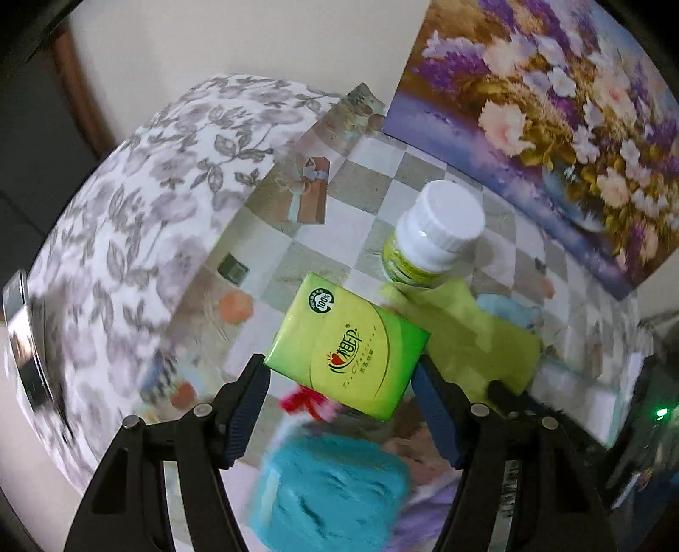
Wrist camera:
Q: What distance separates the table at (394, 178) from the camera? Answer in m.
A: Approximately 0.288 m
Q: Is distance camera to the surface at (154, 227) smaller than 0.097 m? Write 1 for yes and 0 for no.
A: 0
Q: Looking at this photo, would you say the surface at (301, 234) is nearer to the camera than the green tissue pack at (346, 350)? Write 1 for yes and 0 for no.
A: 0
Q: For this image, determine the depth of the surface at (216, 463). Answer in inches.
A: Approximately 2.4 in
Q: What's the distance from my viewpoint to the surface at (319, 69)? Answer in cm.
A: Approximately 32.3 cm
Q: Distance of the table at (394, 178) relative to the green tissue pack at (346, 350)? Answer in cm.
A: Approximately 25.1 cm
